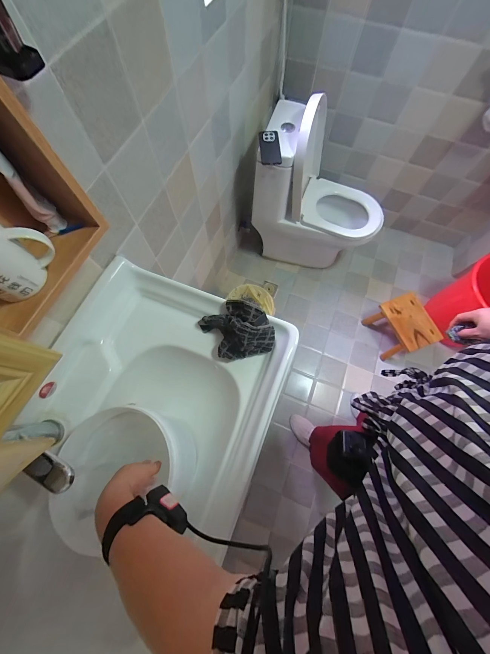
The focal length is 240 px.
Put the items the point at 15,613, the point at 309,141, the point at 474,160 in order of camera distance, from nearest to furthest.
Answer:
the point at 15,613 → the point at 309,141 → the point at 474,160

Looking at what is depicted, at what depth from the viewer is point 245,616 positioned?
174 millimetres

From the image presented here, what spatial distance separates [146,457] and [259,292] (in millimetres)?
953

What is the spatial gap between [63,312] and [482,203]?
2036 mm

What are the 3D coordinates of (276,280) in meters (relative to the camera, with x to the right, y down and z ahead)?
(0.205, -0.300, 1.564)

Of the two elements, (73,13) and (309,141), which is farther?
(309,141)

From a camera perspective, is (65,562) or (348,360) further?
(348,360)

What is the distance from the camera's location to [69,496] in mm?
438

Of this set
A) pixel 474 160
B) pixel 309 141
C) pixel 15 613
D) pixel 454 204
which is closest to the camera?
pixel 15 613

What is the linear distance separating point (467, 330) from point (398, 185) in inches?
48.90

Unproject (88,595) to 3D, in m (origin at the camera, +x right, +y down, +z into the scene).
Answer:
(-0.286, 0.491, 0.444)

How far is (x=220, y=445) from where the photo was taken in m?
0.593

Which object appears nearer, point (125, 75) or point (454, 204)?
point (125, 75)

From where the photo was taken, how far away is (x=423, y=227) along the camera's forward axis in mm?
1561

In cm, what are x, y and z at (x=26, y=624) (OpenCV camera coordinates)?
(-37.1, 50.4, 41.2)

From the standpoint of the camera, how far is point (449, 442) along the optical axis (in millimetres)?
216

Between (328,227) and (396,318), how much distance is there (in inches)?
23.14

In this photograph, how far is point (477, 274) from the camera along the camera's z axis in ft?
3.722

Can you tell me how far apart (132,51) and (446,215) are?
174.1 cm

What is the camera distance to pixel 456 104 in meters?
1.009

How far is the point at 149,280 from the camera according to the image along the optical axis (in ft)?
1.940

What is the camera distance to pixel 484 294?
3.737 feet

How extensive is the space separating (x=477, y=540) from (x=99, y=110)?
693 mm
